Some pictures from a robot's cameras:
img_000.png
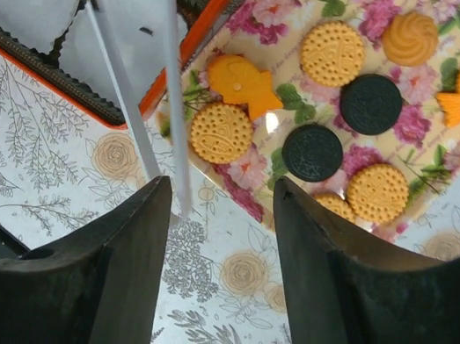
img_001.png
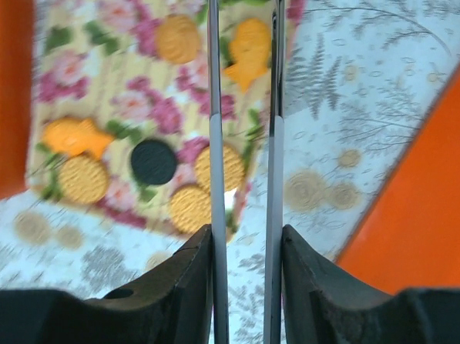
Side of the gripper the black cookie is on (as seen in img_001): left
